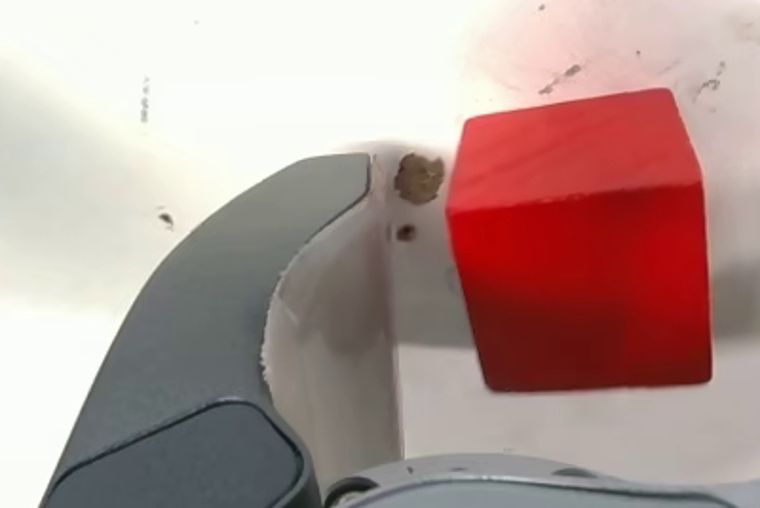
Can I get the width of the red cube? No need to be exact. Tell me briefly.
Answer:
Edge to edge, the red cube spans 4 cm.
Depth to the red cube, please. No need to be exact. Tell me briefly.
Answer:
Looking through the camera, the red cube is about 11 cm away.
